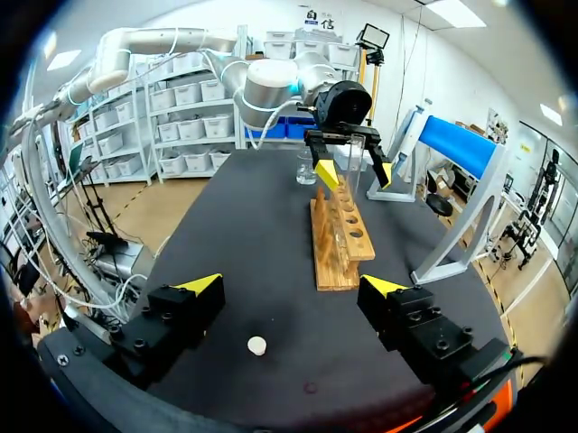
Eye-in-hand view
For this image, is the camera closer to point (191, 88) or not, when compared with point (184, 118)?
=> yes
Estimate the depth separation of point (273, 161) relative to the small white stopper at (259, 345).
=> 516 millimetres
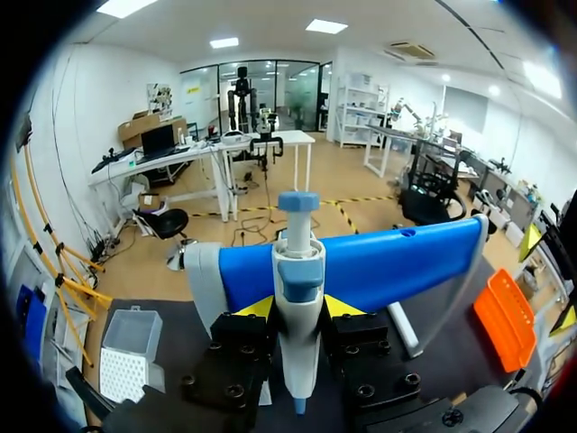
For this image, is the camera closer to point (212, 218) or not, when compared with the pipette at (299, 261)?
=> no
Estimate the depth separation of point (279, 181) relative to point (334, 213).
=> 549 millimetres
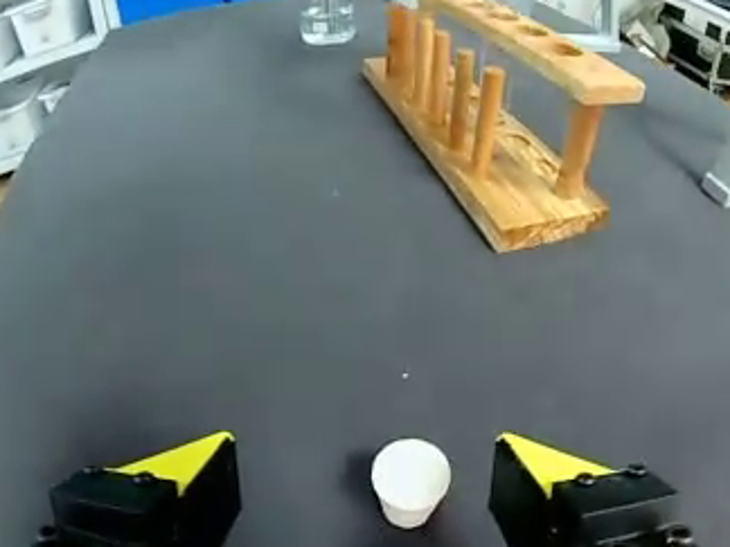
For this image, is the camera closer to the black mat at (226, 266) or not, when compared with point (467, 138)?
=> yes
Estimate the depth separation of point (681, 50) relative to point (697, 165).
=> 2216 millimetres
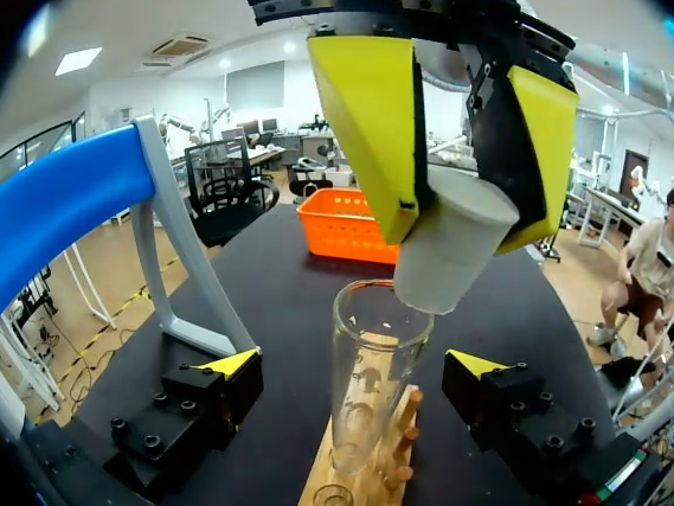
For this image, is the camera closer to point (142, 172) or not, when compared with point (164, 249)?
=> yes
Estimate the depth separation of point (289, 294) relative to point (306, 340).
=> 78 millimetres
